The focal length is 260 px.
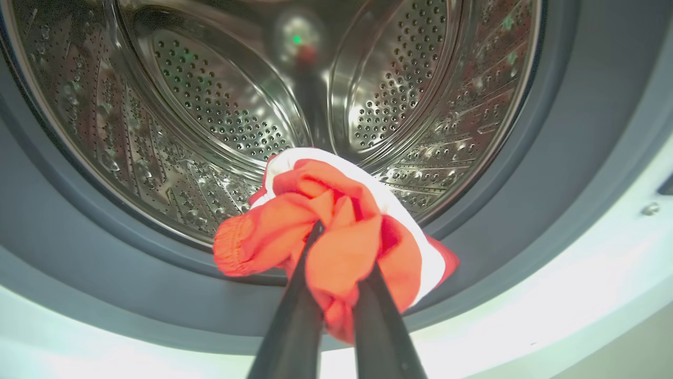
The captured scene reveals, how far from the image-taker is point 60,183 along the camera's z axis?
7.15 inches

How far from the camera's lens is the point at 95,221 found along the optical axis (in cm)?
19.3

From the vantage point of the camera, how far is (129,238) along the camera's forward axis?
0.206 meters

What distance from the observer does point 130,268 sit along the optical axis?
0.625 ft

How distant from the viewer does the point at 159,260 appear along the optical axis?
0.689 feet

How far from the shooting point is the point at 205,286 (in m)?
0.210

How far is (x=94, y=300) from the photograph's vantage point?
160mm

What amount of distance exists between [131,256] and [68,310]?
5.1cm

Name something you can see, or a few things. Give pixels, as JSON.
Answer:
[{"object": "red-and-white garment", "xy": [342, 232]}]

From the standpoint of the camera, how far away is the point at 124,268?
0.187 metres

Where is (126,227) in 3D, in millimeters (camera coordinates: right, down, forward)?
(-179, 18, 211)

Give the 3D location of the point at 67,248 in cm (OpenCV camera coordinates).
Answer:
(-18.3, 2.9, 16.4)

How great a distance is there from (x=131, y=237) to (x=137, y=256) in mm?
21
